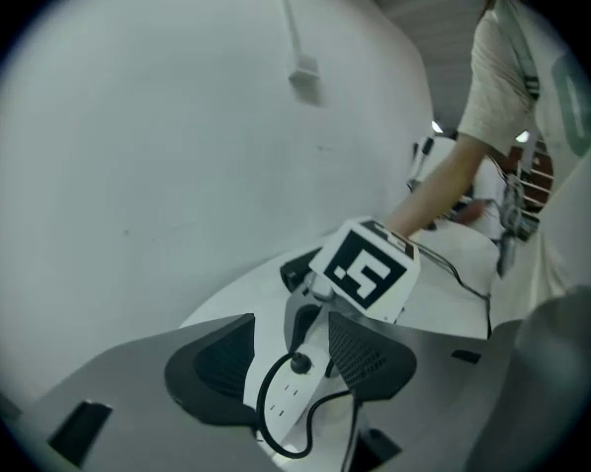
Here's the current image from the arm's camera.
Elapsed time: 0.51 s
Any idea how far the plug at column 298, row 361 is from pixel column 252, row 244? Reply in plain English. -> Measured point to point, the plug at column 298, row 361 and pixel column 252, row 244 are 0.31 m apart.
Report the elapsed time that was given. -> 0.51 s
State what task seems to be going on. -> Handling a plug at a power strip.
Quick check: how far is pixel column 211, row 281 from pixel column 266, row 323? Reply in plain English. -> The real-world distance between pixel column 211, row 281 and pixel column 266, row 323 is approximately 0.21 m.
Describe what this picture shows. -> A gripper's dark jaws are over a white power strip with a black plug and cable, while a person's arm reaches in near a cube with a black-and-white marker.
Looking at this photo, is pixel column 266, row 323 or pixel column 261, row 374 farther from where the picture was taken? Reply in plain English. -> Looking at pixel column 266, row 323 and pixel column 261, row 374, the one further back is pixel column 266, row 323.
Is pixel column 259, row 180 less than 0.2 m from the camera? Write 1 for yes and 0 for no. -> 0
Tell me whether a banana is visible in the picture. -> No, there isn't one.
